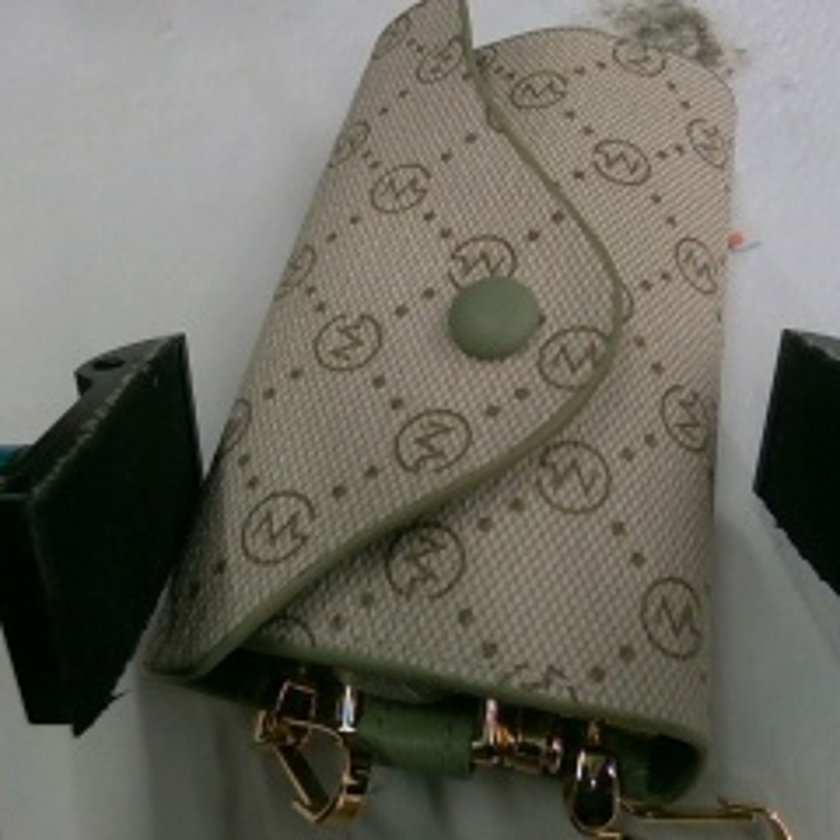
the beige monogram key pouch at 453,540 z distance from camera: 8.0cm.
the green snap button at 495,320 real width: 1.0cm.
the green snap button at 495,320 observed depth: 8.6cm.
